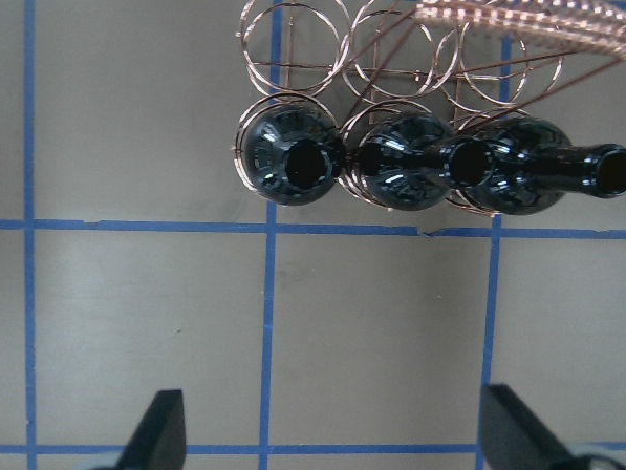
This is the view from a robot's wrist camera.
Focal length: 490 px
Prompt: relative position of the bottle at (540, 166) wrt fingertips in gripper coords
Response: 0.147 m right, 0.074 m up, 0.164 m forward

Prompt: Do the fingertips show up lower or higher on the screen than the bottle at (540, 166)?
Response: lower

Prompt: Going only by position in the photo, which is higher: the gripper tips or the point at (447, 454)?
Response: the gripper tips

